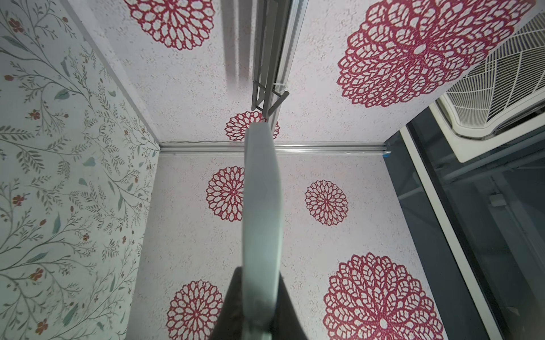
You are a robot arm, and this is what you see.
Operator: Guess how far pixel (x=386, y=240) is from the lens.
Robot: about 27.6 in
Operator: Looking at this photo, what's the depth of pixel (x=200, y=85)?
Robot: about 21.6 in
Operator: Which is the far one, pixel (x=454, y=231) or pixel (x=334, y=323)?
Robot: pixel (x=454, y=231)
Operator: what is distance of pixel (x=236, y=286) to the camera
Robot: about 3.1 in
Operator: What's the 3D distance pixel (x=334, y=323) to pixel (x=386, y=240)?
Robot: about 13.0 in
